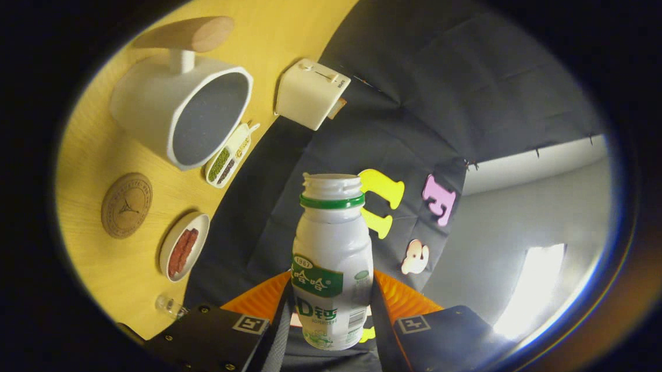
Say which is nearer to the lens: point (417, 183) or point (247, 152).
point (247, 152)
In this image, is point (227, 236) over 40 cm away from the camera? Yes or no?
yes
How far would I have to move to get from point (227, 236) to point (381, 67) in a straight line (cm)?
124.6
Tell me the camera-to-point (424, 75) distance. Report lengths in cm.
80.3
